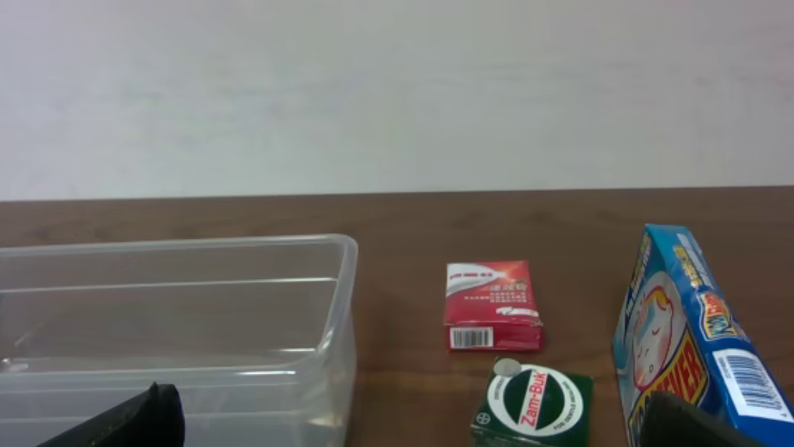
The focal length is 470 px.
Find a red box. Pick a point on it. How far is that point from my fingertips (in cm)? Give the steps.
Where the fingertips would meet: at (410, 426), depth ≈ 9.5 cm
Red box: at (493, 323), depth ≈ 33.0 cm
Ahead = object depth - fingertip depth = 33.0 - 9.5 = 23.5 cm
Right of the fingertips ≈ 5.9 cm
Down from the fingertips ≈ 1.3 cm
Total distance = sqrt(ahead^2 + right^2 + down^2) = sqrt(23.5^2 + 5.9^2 + 1.3^2) = 24.3 cm
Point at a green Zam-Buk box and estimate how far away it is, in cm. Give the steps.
Location: (528, 427)
Opposite edges: (482, 405), (588, 430)
Span in pixels = sqrt((588 - 482)^2 + (430 - 405)^2) = 109 px
Actual span ≈ 5.9 cm
Distance from the camera = focal length * actual span / span in pixels = 470 * 5.9 / 109 = 25.4 cm
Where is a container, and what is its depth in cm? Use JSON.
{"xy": [209, 315], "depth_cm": 35.3}
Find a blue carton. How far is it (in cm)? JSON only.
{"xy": [684, 353], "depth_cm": 21.9}
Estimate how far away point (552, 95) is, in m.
0.536
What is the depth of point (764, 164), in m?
0.554
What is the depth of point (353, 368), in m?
0.327
